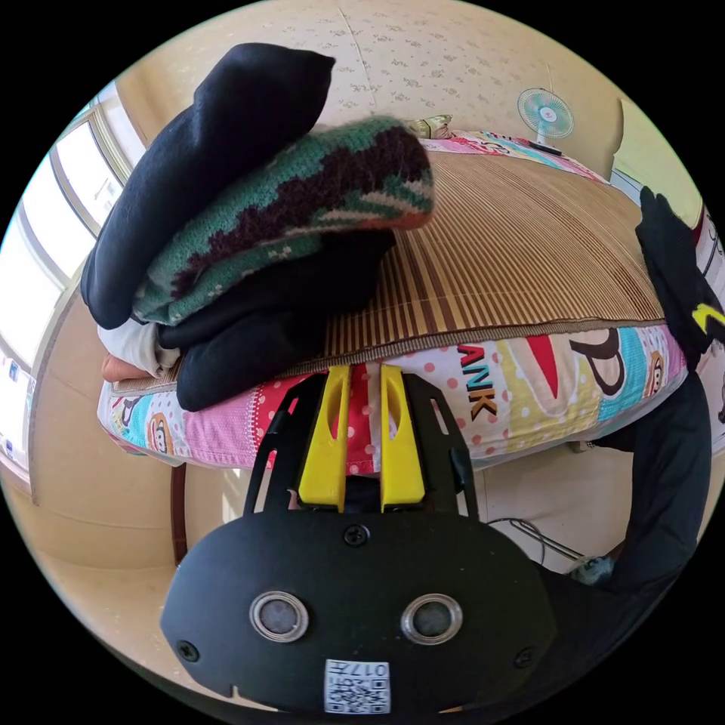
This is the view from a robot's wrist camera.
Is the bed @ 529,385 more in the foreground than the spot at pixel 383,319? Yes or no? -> Yes
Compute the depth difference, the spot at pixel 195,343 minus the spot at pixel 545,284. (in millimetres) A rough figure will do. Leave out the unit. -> 52
